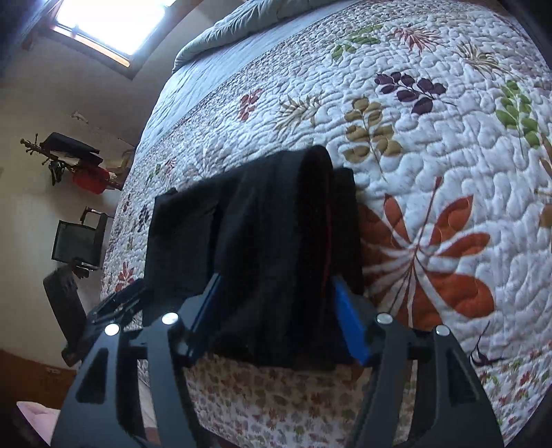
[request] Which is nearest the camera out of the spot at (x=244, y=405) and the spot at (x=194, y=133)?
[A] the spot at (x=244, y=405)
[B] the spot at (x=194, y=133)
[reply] A
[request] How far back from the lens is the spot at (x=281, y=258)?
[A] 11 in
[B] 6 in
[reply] B
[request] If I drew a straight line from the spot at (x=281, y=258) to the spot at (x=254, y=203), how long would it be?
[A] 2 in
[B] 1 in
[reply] A
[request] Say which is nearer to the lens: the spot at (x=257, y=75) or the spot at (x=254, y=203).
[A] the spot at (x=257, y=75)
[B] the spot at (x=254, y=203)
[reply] B
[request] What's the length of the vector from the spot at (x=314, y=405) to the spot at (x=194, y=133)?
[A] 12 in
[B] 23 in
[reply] B
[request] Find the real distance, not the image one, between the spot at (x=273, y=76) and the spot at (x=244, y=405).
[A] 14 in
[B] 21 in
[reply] B
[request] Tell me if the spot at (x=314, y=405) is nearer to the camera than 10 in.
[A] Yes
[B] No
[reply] A
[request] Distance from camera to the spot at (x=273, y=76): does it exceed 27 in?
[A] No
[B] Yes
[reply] A
